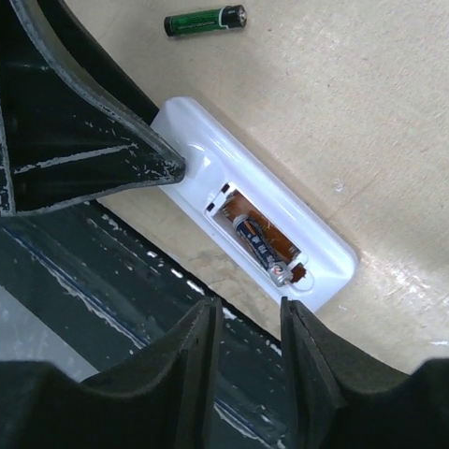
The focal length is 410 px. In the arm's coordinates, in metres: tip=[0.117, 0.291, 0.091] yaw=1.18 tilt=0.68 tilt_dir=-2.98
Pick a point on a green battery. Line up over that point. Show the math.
Green battery: at (202, 22)
Where the gripper would land: (297, 256)
Gap right in the image ≈ -0.055 m
Gap up in the image ≈ 0.113 m
Image right, in the arm's axes = (cos(yaw), sin(yaw)) = (cos(1.18), sin(1.18)) = (0.381, 0.925)
Image up, in the arm's axes = (-sin(yaw), cos(yaw)) = (-0.925, 0.381)
Move = gap right × image right + gap up × image up = -0.055 × (0.381, 0.925) + 0.113 × (-0.925, 0.381) = (-0.125, -0.008) m
New position = tip + move = (0.117, 0.291) + (-0.125, -0.008) = (-0.008, 0.283) m
Distance to move = √((-0.125)² + (-0.008)²) = 0.125 m
Lined up before moving (within 0.02 m)? 0.125 ≥ 0.02, so no
